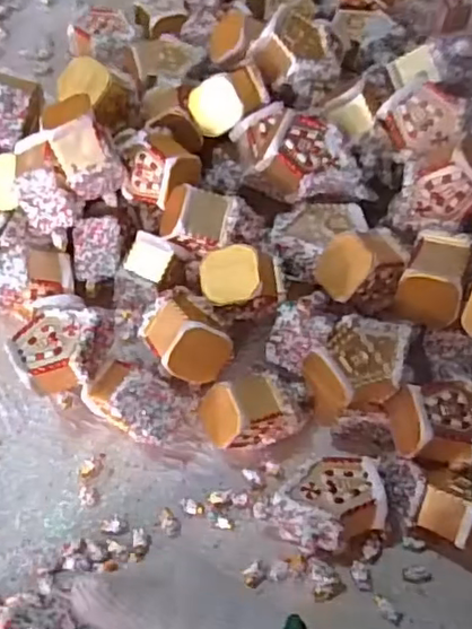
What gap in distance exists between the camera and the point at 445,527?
1.738 feet

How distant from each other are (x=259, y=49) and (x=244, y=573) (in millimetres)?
511

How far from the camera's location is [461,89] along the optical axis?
28.27 inches

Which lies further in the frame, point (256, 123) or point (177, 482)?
point (256, 123)

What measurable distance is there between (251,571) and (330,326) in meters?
0.219

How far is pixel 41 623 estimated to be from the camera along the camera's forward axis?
32.9 cm

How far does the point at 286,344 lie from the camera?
1.957ft

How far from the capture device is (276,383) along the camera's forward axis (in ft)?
1.886

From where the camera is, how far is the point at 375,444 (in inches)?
23.90

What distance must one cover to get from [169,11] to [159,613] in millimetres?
784

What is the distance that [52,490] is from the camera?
585 mm

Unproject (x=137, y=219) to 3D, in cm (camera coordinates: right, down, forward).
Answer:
(-10.4, -9.5, 69.7)

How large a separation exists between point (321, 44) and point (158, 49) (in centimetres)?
21.5

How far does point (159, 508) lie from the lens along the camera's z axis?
0.575 metres

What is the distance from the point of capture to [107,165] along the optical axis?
615 mm

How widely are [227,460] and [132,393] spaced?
0.361ft

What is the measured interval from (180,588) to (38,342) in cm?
27.9

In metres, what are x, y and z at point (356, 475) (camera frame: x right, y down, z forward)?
(0.097, 0.134, 0.544)

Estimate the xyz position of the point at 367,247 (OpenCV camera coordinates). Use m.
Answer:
(0.108, -0.053, 0.575)
